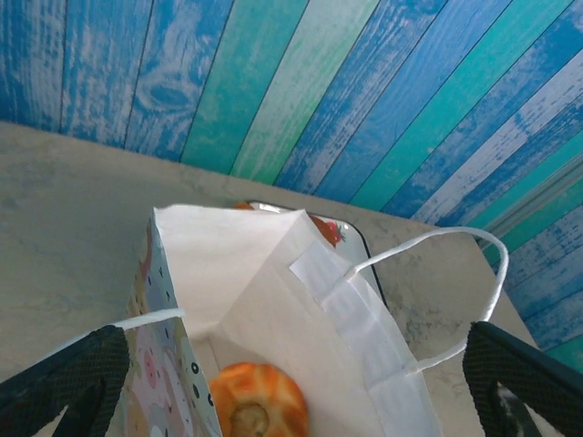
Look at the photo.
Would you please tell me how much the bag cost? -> I'm sorry, but I can't tell the bag's price from the photo.
How far does the TCP still need to travel forward to reach the level of the paper bag seen at column 228, row 273? I need it in inches. No need to be exact. Leave out the unit. -> 7
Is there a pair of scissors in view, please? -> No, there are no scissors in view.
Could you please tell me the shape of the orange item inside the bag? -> Round, with a lobed edge
